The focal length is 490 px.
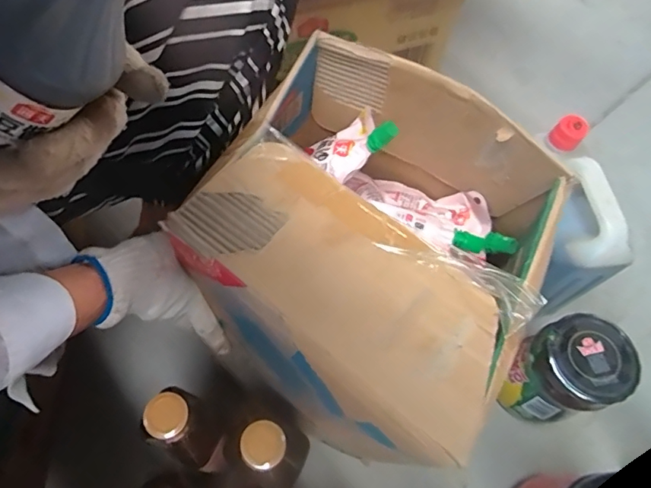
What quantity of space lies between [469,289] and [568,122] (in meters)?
0.268

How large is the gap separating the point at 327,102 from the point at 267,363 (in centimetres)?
26.8

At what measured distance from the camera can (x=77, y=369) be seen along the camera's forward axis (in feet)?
1.852

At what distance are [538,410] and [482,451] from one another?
87 millimetres

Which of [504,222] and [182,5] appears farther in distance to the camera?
[504,222]

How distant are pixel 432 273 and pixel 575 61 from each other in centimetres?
67.9

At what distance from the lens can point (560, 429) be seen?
1.877 ft

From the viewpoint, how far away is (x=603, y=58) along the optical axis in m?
0.830

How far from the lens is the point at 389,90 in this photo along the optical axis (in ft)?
1.491

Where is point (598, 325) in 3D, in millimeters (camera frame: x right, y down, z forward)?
(254, 76, 480)

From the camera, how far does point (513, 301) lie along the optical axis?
1.101ft

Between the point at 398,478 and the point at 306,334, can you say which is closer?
the point at 306,334

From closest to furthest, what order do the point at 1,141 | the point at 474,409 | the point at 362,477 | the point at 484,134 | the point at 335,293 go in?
the point at 1,141 < the point at 474,409 < the point at 335,293 < the point at 484,134 < the point at 362,477

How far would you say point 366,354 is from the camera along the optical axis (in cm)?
31.2

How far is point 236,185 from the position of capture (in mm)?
364

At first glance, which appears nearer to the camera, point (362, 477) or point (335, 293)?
point (335, 293)

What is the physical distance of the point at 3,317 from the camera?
10.98 inches

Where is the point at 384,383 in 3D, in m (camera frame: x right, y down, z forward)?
(0.036, 0.086, 0.307)

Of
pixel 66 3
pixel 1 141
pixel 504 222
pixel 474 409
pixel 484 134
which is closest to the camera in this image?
pixel 66 3

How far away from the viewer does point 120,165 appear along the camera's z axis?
47.6cm

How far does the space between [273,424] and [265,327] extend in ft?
0.220

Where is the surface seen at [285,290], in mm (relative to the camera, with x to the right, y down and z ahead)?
(-27, 31, 324)

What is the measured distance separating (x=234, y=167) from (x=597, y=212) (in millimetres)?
342
